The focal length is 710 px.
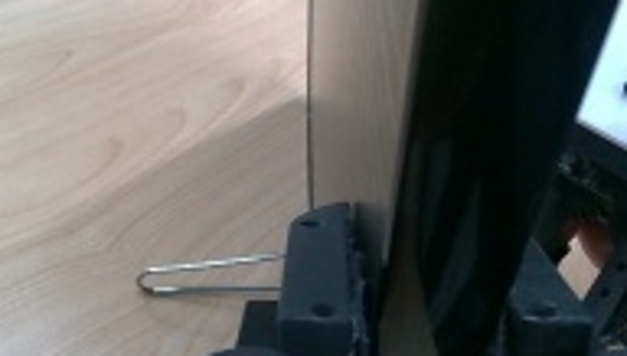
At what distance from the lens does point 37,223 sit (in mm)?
297

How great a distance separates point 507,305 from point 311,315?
0.022 meters

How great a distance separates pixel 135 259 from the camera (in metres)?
0.300

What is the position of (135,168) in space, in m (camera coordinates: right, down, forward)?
(-0.083, -0.004, 0.337)

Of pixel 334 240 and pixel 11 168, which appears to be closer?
pixel 334 240

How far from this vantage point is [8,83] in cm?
34.7

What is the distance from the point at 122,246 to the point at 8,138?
0.248 ft

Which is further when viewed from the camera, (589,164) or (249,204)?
(249,204)

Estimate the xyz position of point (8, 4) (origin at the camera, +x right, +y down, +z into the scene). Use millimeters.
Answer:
(-161, -90, 388)

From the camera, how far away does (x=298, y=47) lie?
17.69 inches

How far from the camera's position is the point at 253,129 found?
383 mm

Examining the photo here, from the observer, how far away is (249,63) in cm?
42.3

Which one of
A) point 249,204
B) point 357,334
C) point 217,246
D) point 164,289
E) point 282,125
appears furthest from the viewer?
point 282,125

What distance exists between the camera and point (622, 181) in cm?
22.4

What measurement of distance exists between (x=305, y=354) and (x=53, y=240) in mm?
238

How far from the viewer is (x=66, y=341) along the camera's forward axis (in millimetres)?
264

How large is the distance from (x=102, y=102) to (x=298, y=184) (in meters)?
0.105

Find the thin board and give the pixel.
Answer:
[367,60]
